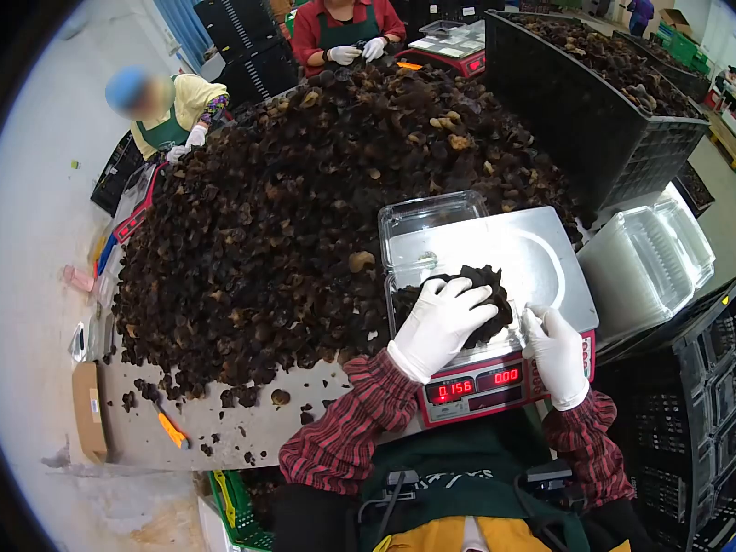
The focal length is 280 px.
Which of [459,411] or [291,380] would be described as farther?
[291,380]

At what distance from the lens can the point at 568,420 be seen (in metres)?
0.228

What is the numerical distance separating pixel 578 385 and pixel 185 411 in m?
0.817

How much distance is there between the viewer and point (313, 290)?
545 mm

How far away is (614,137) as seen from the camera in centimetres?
33.1

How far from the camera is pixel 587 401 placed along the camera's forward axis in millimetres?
222

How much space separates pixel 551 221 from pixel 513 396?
0.967 feet

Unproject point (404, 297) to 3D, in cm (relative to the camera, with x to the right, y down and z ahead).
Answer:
(4.7, 2.9, 36.5)

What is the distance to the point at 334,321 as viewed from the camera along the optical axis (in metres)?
0.508

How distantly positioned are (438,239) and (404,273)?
77 millimetres

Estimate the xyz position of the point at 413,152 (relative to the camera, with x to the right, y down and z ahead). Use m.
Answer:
(0.078, -0.228, 0.481)

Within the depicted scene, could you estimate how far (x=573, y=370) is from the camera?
0.781ft

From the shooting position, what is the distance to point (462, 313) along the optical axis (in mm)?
295

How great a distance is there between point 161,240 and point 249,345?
0.336 metres

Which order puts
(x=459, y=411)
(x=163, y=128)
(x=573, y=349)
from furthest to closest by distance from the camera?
(x=163, y=128), (x=459, y=411), (x=573, y=349)

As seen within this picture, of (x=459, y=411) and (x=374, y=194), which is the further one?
(x=374, y=194)

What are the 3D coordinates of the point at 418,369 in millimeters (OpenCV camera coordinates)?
(52, 98, 283)

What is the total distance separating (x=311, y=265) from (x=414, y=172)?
26.6cm

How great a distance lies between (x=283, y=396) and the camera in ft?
1.632

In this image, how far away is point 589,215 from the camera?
0.470 meters

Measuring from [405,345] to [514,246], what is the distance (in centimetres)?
23.9

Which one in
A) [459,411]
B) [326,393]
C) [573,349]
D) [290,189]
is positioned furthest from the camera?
[290,189]

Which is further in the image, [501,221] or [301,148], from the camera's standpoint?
[301,148]
